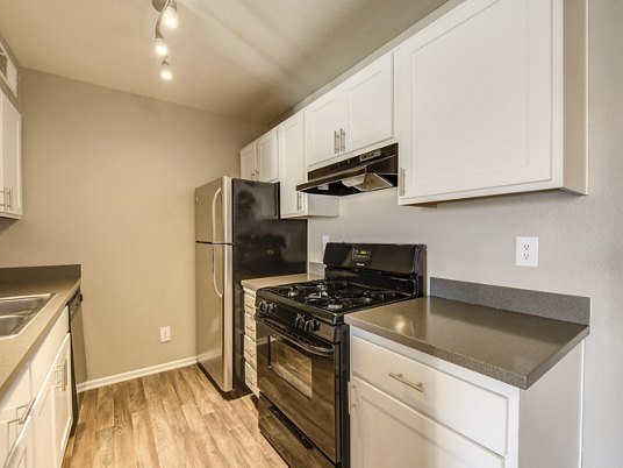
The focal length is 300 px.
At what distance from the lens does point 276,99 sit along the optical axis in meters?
2.83

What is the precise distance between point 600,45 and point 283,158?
73.8 inches

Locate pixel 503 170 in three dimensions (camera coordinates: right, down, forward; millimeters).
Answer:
(702, -231, 1112)

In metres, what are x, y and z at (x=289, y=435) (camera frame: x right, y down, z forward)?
(-0.12, 1.11, 1.68)

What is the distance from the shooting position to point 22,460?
970mm

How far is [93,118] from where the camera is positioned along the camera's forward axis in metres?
2.56

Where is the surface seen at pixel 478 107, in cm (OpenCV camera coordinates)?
(65, -49, 118)

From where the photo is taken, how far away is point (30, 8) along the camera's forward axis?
5.60 ft

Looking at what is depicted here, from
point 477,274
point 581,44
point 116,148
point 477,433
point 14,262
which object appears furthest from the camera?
point 116,148

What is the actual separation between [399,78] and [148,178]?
2339 millimetres

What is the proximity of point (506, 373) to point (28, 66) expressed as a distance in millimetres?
3442

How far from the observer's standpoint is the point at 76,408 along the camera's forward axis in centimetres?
203

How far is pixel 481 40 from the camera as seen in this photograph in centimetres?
117

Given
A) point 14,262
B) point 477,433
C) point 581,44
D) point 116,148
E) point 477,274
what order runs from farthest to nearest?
point 116,148, point 14,262, point 477,274, point 581,44, point 477,433

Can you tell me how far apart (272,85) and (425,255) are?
1887 millimetres

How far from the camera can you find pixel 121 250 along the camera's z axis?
8.76 feet

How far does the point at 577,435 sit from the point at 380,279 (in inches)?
41.5

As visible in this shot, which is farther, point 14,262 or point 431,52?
point 14,262

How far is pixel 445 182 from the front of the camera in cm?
130

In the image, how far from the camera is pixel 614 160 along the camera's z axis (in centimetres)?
110

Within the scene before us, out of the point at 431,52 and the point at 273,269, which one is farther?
the point at 273,269

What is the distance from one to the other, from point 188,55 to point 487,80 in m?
1.93

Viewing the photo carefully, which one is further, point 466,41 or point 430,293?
point 430,293
